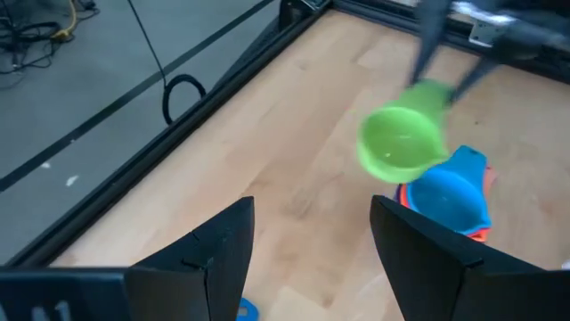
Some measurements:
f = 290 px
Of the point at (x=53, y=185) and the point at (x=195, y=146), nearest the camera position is the point at (x=195, y=146).
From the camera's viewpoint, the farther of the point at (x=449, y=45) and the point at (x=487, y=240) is the point at (x=449, y=45).
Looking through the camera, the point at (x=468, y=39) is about 54 centimeters away.
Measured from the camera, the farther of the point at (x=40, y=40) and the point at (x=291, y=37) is the point at (x=40, y=40).
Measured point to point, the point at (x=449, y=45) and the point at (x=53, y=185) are 170 centimeters apart.
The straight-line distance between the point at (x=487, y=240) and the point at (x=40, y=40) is 288 centimeters.
